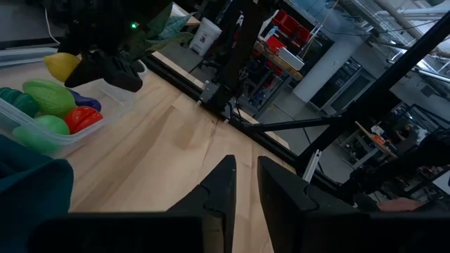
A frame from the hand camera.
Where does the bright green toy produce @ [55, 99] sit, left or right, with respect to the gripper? left
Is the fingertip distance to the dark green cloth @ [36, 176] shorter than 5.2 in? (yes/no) no
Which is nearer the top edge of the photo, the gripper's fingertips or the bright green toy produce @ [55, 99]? the bright green toy produce @ [55, 99]
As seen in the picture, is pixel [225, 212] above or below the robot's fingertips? below
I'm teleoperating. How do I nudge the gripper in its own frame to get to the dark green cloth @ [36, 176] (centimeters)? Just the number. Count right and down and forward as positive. -21.0, 7.3, 10.8
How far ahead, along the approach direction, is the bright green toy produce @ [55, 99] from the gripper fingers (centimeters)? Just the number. 24.3
